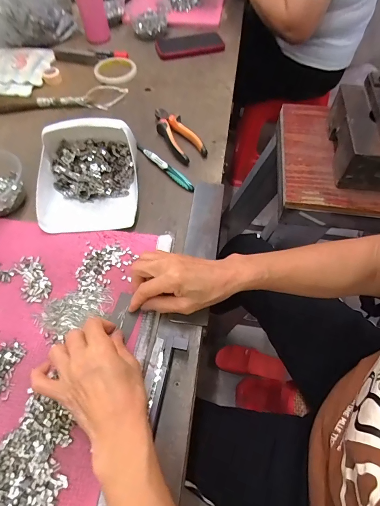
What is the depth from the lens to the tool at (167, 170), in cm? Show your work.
Edges: (137, 144), (193, 192)
Actual span across the view ≈ 13.1 cm
Apparent span = √((193 − 137)² + (192 − 144)²) = 74 px
Focal length ≈ 300 px
Distance = focal length × actual span ÷ apparent span = 300 × 13.1 ÷ 74 = 53.1 cm
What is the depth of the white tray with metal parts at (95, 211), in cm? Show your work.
Edges: (87, 117), (87, 231)
Actual span across the view ≈ 18.1 cm
Apparent span = 231 − 117 = 114 px
Distance = focal length × actual span ÷ apparent span = 300 × 18.1 ÷ 114 = 47.6 cm
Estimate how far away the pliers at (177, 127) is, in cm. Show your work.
Edges: (154, 112), (189, 161)
Actual span across the view ≈ 11.4 cm
Apparent span = √((189 − 154)² + (161 − 112)²) = 60 px
Distance = focal length × actual span ÷ apparent span = 300 × 11.4 ÷ 60 = 57.0 cm
